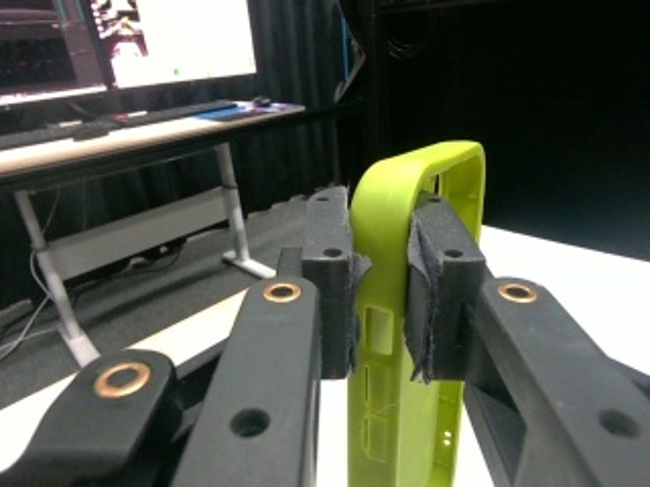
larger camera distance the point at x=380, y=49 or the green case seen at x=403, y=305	The point at x=380, y=49.
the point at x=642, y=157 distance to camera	1.01 m.
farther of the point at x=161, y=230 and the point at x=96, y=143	The point at x=161, y=230.
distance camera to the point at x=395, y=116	1.64 m.
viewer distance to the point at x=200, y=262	2.19 m.
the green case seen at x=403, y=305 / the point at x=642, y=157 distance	1.19 m.
